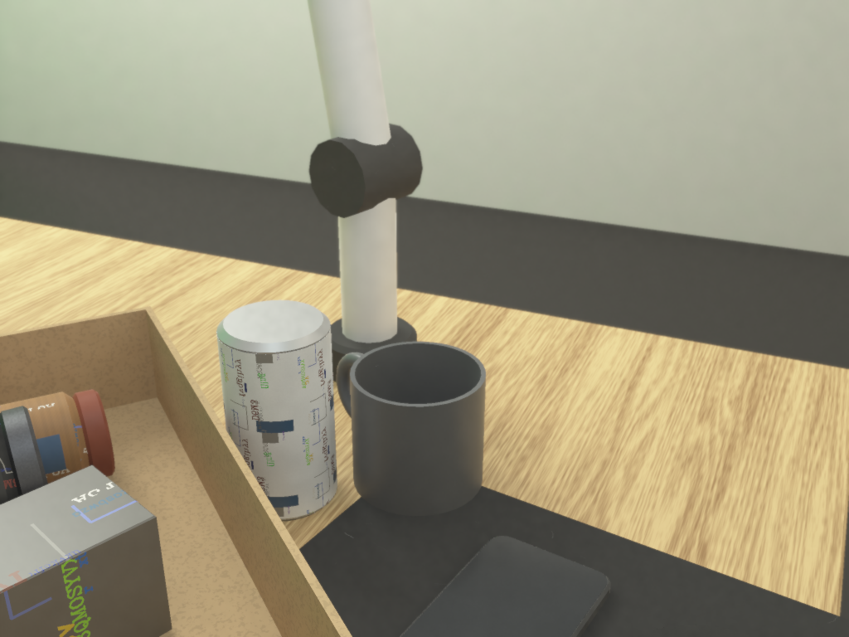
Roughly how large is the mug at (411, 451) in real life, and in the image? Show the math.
True span: about 11.3 cm
Edge pixels: (411, 342), (411, 515)
Span in the image = 515 - 342 = 173 px
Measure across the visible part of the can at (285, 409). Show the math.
True span: about 6.3 cm
Edge pixels: (225, 413), (333, 407)
Span in the image = sqrt((333 - 225)^2 + (413 - 407)^2) = 108 px
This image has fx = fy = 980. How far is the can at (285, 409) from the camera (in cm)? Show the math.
Depth = focal length * true span / span in the image = 980 * 6.3 / 108 = 57.2 cm
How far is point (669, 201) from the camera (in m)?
2.834
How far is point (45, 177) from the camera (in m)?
3.335
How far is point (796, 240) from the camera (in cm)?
273.9
